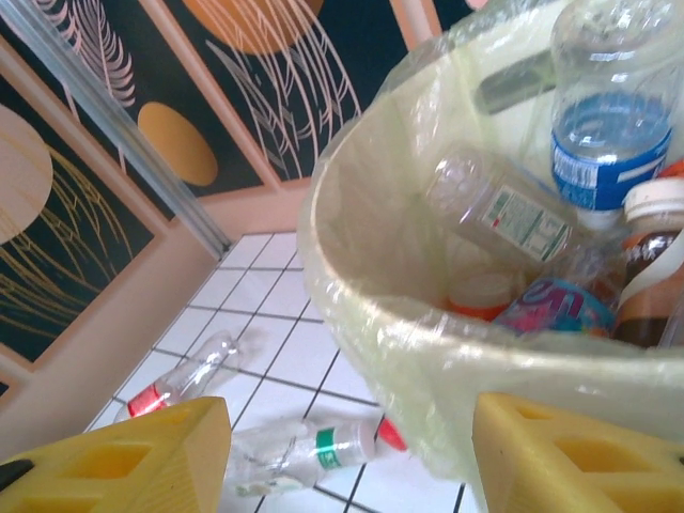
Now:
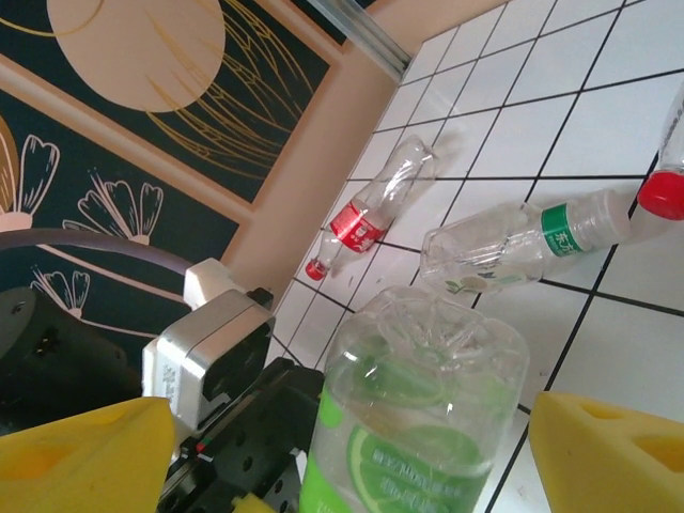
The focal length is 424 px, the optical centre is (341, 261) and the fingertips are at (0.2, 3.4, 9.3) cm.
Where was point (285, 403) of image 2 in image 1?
out of view
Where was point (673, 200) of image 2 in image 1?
[397, 440]
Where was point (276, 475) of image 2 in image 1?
out of view
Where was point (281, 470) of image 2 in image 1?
out of view
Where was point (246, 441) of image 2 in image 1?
out of view
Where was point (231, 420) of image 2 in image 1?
out of view
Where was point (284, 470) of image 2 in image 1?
out of view
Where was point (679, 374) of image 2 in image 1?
out of view
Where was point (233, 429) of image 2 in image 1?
out of view
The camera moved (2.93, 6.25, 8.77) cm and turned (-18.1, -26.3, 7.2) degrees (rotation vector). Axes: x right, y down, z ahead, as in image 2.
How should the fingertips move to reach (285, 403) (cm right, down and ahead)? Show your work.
In image 1: out of view, so can't triangulate
Depth by eye ≈ 21.1 cm
Right of the camera = (x − centre x) × depth ÷ focal length = (285 − 341) × 21.1 ÷ 424 = -2.8 cm
Down from the camera = (y − centre y) × depth ÷ focal length = (403 − 261) × 21.1 ÷ 424 = 7.1 cm
Offset = (right, down, depth) − fingertips = (-2.8, 7.1, 21.1) − (0.2, 3.4, 9.3) = (-3.0, 3.7, 11.8) cm
Between the fingers? no
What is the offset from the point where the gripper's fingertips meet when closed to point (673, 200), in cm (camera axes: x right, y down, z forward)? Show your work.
In image 1: (397, 440)
Lens distortion: small
Corrected for the turn = (397, 440) rotated by (18.1, 26.3, -7.2) degrees = (629, 291)
Parallax in y = 291 − 200 = 91 px
Pixels from centre = 291 − 261 = 30 px
Depth = (focal length × move down − pixels from centre × move ahead) ÷ parallax = (424 × 6.25 − 30 × 8.77) ÷ 91 = (2650 − 263.1) ÷ 91 = 2386.9 ÷ 91 = 26.2 cm
Right of the camera ≈ 20.8 cm
Down from the camera ≈ -3.8 cm
Offset = (right, down, depth) − fingertips = (20.8, -3.8, 26.2) − (0.2, 3.4, 9.3) = (20.6, -7.2, 16.9) cm
Between the fingers? no
